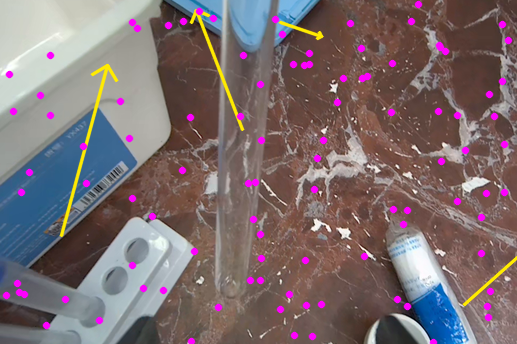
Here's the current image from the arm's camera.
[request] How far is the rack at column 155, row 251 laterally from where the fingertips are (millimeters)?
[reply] left 77 mm
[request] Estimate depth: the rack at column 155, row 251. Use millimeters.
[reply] roughly 256 mm
